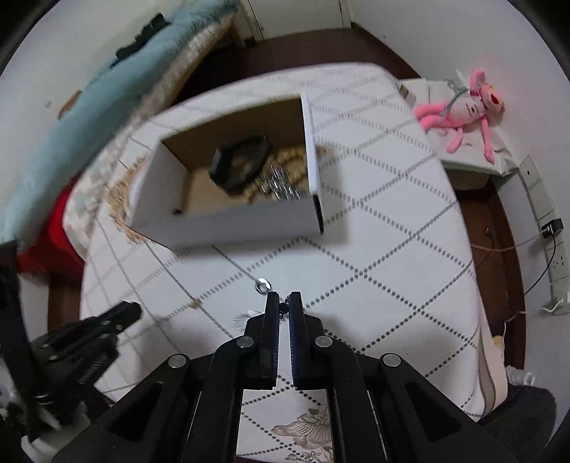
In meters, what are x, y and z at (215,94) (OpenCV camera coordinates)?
(-0.134, -0.292, 0.347)

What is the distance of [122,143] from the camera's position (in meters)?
0.41

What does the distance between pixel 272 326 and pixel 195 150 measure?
9.34 inches

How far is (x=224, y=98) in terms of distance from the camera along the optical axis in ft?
1.08

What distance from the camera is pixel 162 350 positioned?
199mm

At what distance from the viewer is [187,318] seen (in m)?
0.21

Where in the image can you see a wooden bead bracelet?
(288, 157)

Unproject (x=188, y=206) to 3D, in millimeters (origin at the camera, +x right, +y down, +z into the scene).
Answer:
(-118, -45, 253)

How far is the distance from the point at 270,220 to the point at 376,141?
0.16 m

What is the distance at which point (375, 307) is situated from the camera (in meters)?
0.17

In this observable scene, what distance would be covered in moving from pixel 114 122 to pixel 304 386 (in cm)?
67.3

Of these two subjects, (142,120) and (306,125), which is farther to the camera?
(142,120)

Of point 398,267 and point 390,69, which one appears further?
point 390,69

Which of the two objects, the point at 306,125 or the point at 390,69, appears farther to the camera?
the point at 390,69

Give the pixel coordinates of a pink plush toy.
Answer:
(462, 106)

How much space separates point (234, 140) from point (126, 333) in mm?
282

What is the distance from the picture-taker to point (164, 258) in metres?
0.24

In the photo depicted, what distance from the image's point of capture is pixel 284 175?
0.728 ft

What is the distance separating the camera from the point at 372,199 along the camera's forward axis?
0.657ft
